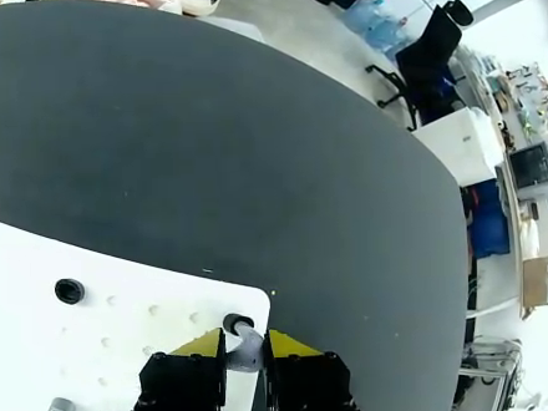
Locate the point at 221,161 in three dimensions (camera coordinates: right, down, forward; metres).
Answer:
(-0.030, -0.026, 0.150)

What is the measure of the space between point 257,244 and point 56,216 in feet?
0.362

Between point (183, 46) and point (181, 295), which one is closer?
point (181, 295)

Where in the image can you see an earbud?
[243,349]

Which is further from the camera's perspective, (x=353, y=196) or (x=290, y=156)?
(x=353, y=196)

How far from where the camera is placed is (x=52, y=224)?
0.093 metres

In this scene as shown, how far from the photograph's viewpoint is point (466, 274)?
326mm

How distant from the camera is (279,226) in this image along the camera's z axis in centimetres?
15.9

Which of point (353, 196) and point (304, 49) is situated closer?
point (353, 196)

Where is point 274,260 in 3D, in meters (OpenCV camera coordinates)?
(0.001, 0.032, 0.151)

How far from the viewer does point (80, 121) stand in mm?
111

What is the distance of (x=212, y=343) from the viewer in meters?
0.084

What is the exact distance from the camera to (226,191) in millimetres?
147

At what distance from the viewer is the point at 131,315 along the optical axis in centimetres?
9.7

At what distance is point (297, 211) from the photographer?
16.9 cm

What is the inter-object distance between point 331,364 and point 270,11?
80.85 inches

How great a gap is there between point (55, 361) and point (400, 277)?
10.21 inches

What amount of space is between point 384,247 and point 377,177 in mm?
64
